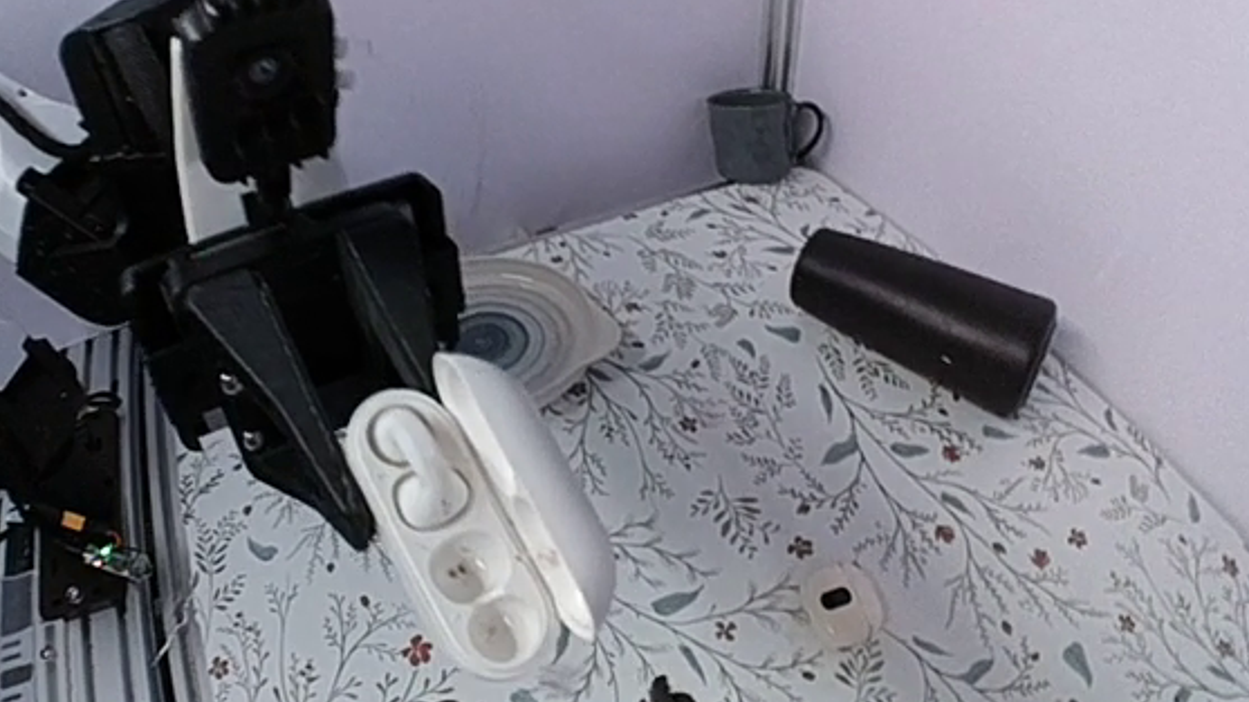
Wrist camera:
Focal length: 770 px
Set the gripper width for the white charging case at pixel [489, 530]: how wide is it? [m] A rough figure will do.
0.04 m.
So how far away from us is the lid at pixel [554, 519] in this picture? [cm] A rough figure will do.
14 cm.
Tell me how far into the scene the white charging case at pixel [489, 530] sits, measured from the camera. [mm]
150 mm.
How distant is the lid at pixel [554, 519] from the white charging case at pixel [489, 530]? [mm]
16 mm.
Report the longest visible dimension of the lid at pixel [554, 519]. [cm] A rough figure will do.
6 cm.
